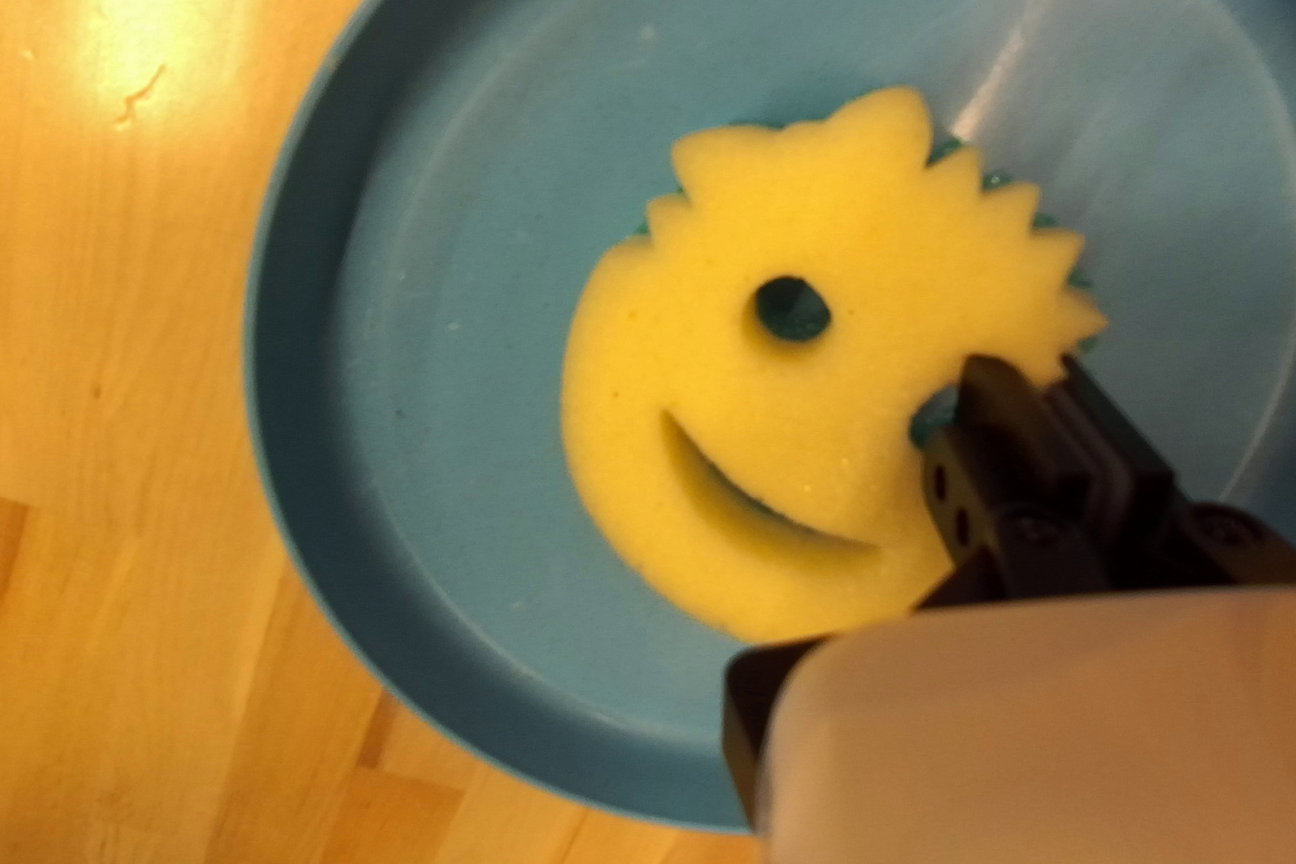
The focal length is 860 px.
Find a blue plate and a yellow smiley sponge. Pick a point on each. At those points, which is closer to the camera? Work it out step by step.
Blue plate: at (1226, 126), depth ≈ 17.7 cm
Yellow smiley sponge: at (831, 269), depth ≈ 14.8 cm
Depths: 14.8 < 17.7
Answer: yellow smiley sponge
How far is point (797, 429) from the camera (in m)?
0.158
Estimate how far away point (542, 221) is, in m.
0.183
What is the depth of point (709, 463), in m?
0.174
